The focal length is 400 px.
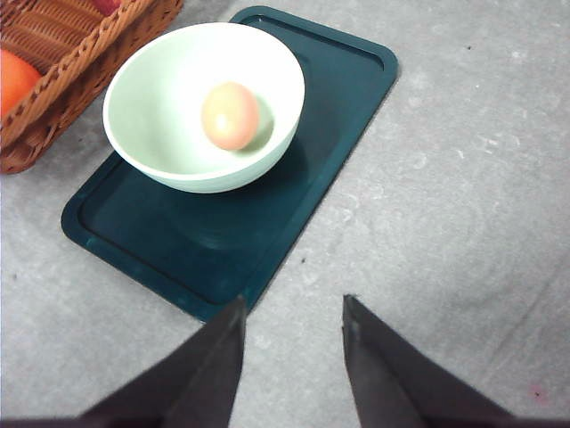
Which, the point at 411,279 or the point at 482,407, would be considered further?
the point at 411,279

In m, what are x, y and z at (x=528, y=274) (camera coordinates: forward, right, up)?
(0.263, 0.153, -0.040)

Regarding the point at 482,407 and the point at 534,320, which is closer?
the point at 482,407

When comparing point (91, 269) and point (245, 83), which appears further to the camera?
point (245, 83)

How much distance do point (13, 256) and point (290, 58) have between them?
243 mm

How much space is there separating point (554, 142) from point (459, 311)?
0.154m

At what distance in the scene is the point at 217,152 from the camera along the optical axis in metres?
0.308

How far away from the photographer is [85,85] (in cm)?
32.9

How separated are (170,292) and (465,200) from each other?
214mm

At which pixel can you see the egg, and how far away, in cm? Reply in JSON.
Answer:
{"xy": [230, 116], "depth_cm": 27.7}

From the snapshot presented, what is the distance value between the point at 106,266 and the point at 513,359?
0.271 metres

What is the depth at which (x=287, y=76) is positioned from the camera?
28.1cm

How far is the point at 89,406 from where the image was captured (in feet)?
0.806

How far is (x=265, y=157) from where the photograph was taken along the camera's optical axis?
24.4 centimetres

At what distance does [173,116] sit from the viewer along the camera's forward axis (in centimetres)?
30.6

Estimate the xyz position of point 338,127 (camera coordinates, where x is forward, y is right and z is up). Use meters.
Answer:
(0.318, 0.037, 0.067)

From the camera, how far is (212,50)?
0.299m

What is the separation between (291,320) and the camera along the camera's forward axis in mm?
260
